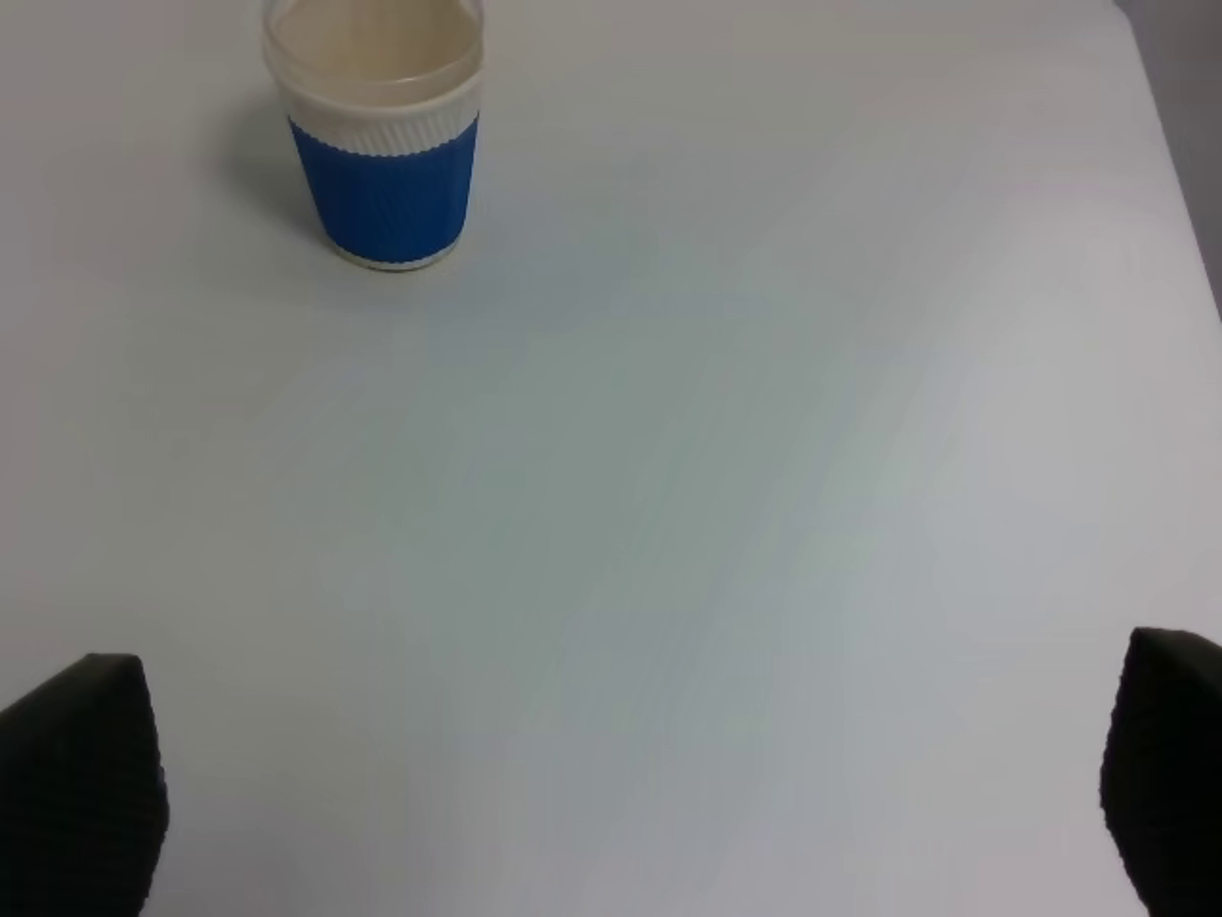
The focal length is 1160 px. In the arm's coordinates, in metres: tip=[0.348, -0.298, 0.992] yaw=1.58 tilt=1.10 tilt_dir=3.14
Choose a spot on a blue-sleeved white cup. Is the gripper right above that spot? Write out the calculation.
Blue-sleeved white cup: at (377, 132)
Spot straight below the gripper: below the picture
Gap right in the picture ≈ -0.060 m
Gap up in the picture ≈ 0.222 m
Picture right, in the arm's axes = (cos(yaw), sin(yaw)) = (cos(1.58), sin(1.58)) = (-0.009, 1.000)
Picture up, in the arm's axes = (-sin(yaw), cos(yaw)) = (-1.000, -0.009)
Move = gap right × picture right + gap up × picture up = -0.060 × (-0.009, 1.000) + 0.222 × (-1.000, -0.009) = (-0.221, -0.062) m
Goal = tip + move = (0.348, -0.298) + (-0.221, -0.062) = (0.127, -0.360) m
Distance to move = √((-0.221)² + (-0.062)²) = 0.230 m
Lined up (within 0.02 m)? 0.230 ≥ 0.02, so no
